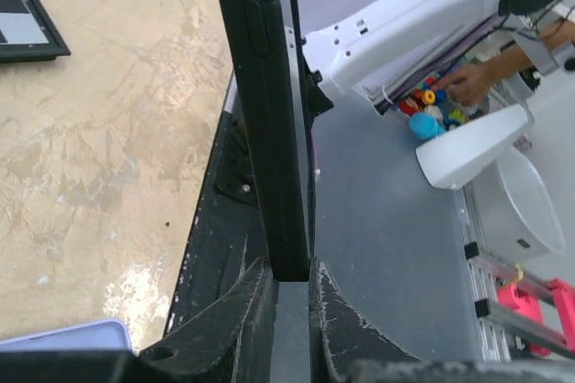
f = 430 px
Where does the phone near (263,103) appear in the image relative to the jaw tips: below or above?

Above.

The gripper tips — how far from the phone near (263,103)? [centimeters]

Approximately 6.6 cm.

